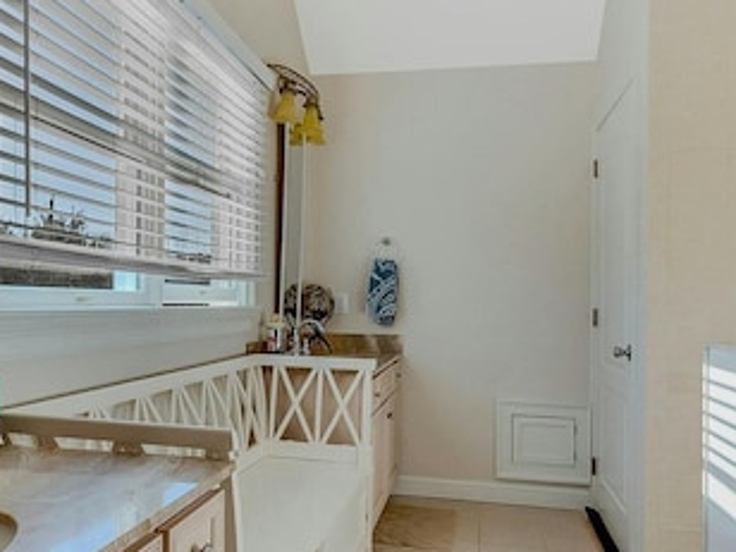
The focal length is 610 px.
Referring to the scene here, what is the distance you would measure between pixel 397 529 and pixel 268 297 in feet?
4.44

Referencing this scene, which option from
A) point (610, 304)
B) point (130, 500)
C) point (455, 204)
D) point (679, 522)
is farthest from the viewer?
point (455, 204)

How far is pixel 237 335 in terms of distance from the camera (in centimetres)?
273

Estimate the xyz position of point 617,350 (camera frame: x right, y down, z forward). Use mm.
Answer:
(1115, 344, 2803)

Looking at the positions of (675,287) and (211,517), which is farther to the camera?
(675,287)

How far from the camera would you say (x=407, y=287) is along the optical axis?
11.9 feet

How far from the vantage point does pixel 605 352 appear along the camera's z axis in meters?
3.13

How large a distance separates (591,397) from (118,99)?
2812 millimetres

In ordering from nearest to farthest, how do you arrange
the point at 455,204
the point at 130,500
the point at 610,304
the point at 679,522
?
the point at 130,500
the point at 679,522
the point at 610,304
the point at 455,204

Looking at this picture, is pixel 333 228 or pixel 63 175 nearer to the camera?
pixel 63 175

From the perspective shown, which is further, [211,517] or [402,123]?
[402,123]

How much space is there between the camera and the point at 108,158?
67.8 inches

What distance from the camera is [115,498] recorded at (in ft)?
2.98

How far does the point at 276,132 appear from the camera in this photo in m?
3.27

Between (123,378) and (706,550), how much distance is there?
5.74 feet

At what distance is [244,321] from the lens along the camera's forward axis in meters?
2.81

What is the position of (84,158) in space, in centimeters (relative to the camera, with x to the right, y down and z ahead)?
(-75, -30, 159)

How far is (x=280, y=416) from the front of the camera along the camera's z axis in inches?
109

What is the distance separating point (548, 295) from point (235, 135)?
6.33 ft

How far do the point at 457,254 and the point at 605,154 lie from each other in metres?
0.92

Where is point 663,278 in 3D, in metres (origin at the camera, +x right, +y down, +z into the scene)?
(1.13, 0.02, 2.42)

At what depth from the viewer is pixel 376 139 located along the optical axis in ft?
12.1

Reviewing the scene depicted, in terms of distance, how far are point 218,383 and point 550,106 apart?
7.83ft
